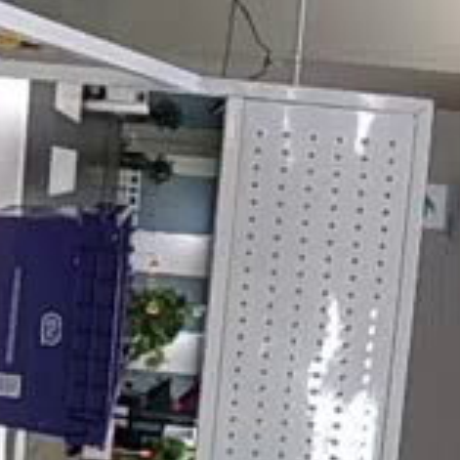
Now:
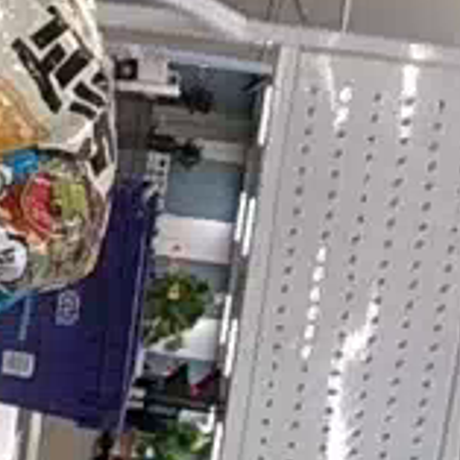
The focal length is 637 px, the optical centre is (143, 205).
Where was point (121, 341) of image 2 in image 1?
[103, 363]
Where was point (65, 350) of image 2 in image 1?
[51, 370]
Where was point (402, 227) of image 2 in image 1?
[338, 261]
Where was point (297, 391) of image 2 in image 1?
[256, 409]
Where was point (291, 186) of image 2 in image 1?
[242, 231]
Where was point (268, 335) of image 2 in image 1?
[229, 359]
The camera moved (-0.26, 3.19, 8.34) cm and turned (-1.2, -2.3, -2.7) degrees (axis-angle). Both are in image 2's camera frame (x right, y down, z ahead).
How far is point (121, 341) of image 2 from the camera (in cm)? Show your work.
In image 1: (103, 363)
Lens distortion: small
Corrected for the turn = (103, 363) rotated by (1.2, 2.3, 2.7) degrees = (122, 347)
Disparity in y = 347 − 341 = 6 px, too small to triangulate
Depth ≈ 138.2 cm
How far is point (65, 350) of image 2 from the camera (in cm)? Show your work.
In image 1: (51, 370)
Lens distortion: small
Corrected for the turn = (51, 370) rotated by (1.2, 2.3, 2.7) degrees = (70, 351)
Disparity in x = 70 − 65 = 5 px, too small to triangulate
Depth ≈ 141.1 cm
